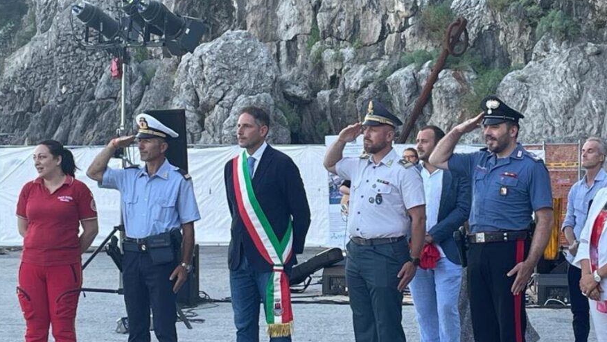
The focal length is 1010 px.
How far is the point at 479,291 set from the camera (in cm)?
656

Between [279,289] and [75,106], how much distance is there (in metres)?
32.4

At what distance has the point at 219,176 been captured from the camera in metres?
18.6

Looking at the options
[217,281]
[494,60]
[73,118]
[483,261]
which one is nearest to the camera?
[483,261]

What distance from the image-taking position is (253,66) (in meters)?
25.9

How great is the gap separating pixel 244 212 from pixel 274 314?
0.71 meters

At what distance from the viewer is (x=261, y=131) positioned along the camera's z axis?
7.01 metres

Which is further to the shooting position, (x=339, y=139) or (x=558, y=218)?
(x=558, y=218)

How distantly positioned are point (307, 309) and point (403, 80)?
46.0 feet

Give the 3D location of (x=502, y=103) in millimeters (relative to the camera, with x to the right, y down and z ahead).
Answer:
(1295, -437, 6577)

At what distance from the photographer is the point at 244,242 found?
22.5 feet

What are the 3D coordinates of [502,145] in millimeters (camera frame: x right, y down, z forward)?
(1295, -167, 6575)

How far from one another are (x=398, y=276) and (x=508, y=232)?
761 millimetres

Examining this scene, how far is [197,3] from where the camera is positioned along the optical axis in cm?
3474

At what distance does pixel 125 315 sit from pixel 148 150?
4.36 meters

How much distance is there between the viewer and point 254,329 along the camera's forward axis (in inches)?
270

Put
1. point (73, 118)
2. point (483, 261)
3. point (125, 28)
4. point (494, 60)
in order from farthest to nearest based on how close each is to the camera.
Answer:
1. point (73, 118)
2. point (494, 60)
3. point (125, 28)
4. point (483, 261)

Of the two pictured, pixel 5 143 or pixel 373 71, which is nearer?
pixel 373 71

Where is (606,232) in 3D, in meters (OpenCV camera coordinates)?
(1.79, 0.36, 5.95)

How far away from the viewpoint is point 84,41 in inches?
488

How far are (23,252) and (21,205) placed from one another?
0.37m

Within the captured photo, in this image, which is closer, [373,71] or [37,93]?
[373,71]

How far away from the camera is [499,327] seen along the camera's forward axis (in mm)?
6486
